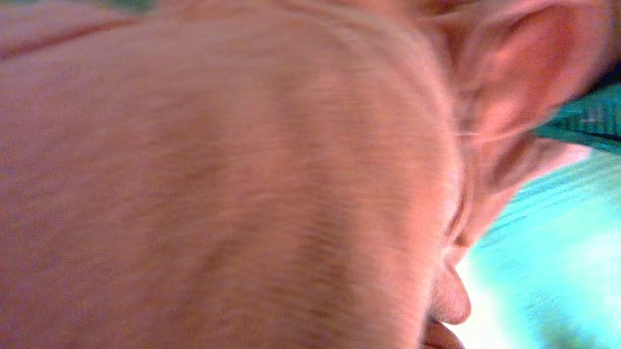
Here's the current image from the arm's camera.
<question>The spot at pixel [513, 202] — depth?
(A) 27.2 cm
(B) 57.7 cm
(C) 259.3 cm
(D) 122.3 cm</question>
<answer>(A)</answer>
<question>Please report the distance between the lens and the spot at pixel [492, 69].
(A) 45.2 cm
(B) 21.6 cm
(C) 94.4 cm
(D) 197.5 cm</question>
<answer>(B)</answer>
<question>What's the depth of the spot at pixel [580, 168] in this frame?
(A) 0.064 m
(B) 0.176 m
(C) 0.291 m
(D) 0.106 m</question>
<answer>(C)</answer>
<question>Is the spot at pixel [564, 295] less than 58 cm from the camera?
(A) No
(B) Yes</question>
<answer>(B)</answer>
